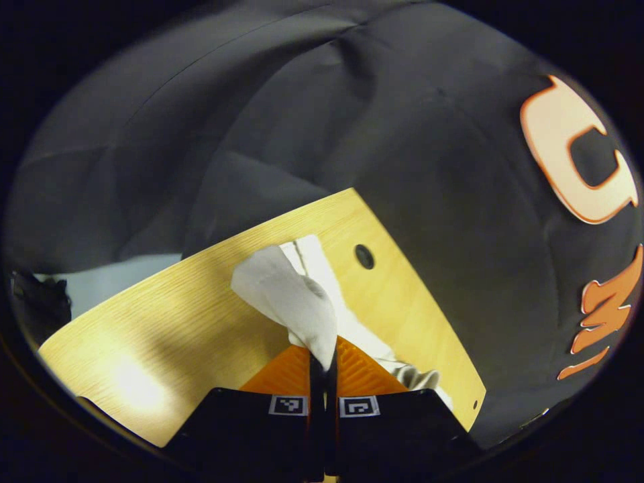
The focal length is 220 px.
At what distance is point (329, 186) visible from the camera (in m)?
0.502

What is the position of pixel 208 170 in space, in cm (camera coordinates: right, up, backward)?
(-26.3, 19.0, -42.5)

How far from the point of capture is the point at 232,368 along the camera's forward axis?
17.5 cm

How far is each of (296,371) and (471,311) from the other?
0.525 m

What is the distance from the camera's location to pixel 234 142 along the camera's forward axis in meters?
0.382

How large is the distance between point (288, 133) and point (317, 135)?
5.9cm

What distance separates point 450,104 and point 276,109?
325 mm

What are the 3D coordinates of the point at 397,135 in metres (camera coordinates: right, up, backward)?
(0.144, 0.234, -0.349)

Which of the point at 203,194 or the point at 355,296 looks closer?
the point at 355,296

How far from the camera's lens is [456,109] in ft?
0.830

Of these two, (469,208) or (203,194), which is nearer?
(469,208)

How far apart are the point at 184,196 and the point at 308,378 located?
1.804ft

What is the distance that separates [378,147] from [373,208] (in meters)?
0.162

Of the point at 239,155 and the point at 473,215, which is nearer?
the point at 473,215

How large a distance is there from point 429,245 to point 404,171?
18.9 centimetres

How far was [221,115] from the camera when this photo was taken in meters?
0.312

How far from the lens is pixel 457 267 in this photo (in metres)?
0.404

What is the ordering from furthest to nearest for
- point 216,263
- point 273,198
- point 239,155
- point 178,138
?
1. point 273,198
2. point 239,155
3. point 178,138
4. point 216,263

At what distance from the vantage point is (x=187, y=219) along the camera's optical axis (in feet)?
1.767

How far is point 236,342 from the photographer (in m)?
0.196

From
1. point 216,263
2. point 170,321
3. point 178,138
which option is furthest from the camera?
point 178,138

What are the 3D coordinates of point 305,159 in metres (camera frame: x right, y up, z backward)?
(-0.036, 0.204, -0.436)

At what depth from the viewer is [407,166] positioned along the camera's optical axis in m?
0.376
